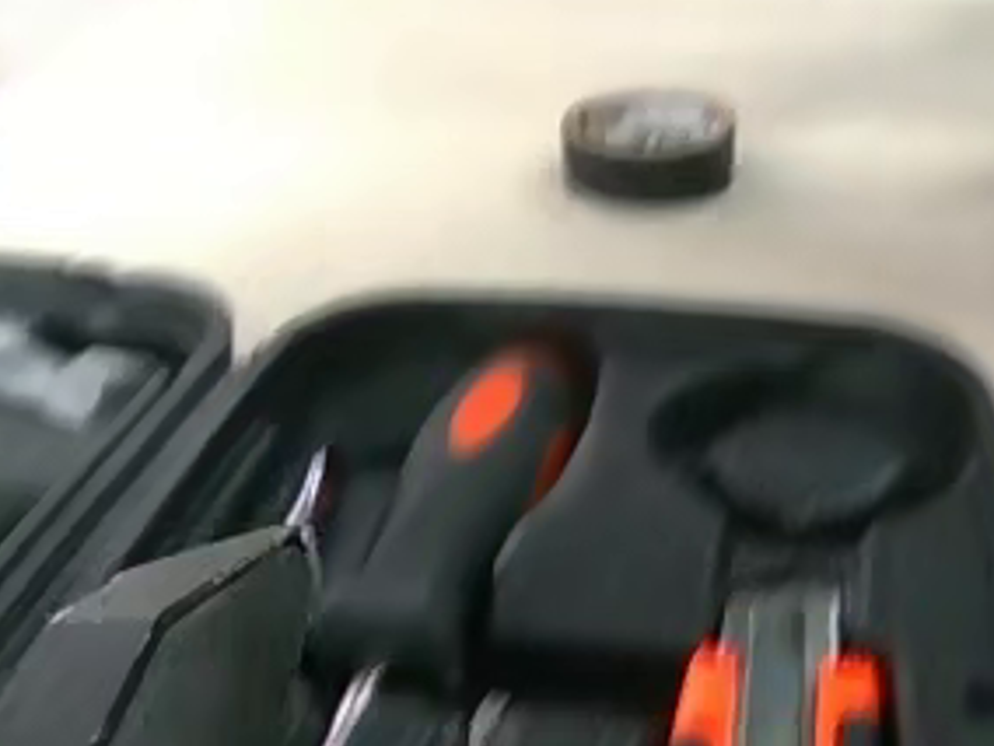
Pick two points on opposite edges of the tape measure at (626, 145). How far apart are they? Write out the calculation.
Actual size ≈ 4.8 cm
Endpoints: (565, 145), (733, 145)
Apparent size = 733 - 565 = 168 px
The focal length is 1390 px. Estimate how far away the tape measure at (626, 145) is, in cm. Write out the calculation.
Distance from the camera = focal length × actual size / apparent size = 1390 × 4.8 / 168 = 39.7 cm
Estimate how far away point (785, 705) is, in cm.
19.8
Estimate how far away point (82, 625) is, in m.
0.076
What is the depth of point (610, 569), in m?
0.221
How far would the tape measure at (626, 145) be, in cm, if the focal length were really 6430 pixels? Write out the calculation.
Distance from the camera = focal length × actual size / apparent size = 6430 × 4.8 / 168 = 183.7 cm
